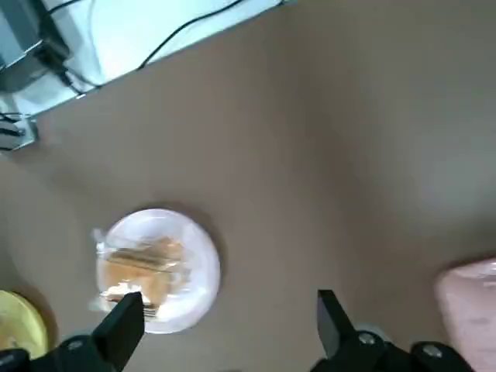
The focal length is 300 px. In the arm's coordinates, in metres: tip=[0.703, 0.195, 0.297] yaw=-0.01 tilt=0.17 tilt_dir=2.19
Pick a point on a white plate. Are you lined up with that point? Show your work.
White plate: pixel (184, 308)
Going straight down, the gripper lands at: (264, 229)
Gap right in the picture ≈ -0.118 m
Gap up in the picture ≈ -0.116 m
Picture right, in the arm's axes = (cos(yaw), sin(yaw)) = (cos(-0.01), sin(-0.01)) = (1.000, -0.010)
Picture up, in the arm's axes = (-sin(yaw), cos(yaw)) = (0.010, 1.000)
Move = gap right × picture right + gap up × picture up = -0.118 × (1.000, -0.010) + (-0.116) × (0.010, 1.000) = (-0.119, -0.115) m
Target = tip + move = (0.703, 0.195) + (-0.119, -0.115) = (0.584, 0.080) m
Distance to move = √((-0.119)² + (-0.115)²) = 0.165 m
Lined up (within 0.02 m)? 0.165 ≥ 0.02, so no
